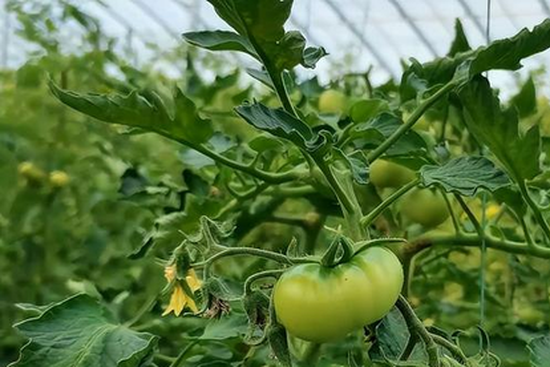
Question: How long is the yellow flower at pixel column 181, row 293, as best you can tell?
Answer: 2.6 cm or so.

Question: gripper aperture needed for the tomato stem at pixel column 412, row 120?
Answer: My estimate is 0.5 cm.

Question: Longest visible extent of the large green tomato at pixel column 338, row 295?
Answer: close to 6.6 cm

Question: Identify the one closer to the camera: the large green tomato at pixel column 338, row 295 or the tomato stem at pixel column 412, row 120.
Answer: the large green tomato

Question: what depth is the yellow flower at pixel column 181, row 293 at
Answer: 79.2 cm, roughly.

